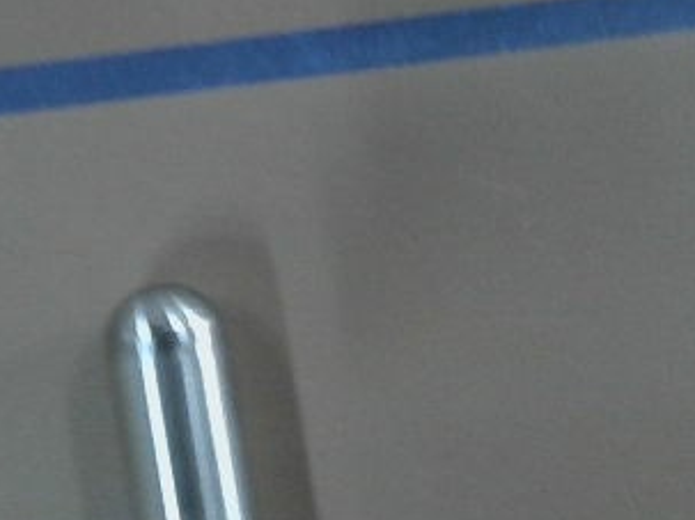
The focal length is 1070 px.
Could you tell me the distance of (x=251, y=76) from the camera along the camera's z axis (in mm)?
219

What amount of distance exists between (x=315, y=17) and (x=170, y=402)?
8.5 cm

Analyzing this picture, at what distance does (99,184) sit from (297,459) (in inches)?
2.78

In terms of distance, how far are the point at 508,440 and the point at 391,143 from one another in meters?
0.066

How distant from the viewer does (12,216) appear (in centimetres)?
21.9

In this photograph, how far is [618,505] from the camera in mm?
232

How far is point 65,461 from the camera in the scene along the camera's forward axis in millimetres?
224

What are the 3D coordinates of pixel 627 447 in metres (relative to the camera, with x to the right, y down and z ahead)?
(0.057, 0.038, 0.231)

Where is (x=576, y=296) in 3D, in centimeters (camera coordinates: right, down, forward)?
(4.7, 0.7, 22.8)

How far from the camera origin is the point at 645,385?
231 millimetres

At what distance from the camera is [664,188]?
22.7 centimetres

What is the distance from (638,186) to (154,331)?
0.104 metres

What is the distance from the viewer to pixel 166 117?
0.219 meters

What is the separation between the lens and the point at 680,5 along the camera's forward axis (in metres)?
0.224

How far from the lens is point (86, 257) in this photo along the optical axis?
22.1cm

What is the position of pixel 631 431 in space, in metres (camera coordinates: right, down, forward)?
(0.058, 0.035, 0.231)

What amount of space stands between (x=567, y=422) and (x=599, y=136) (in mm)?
60

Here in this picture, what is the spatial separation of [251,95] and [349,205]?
0.031 meters
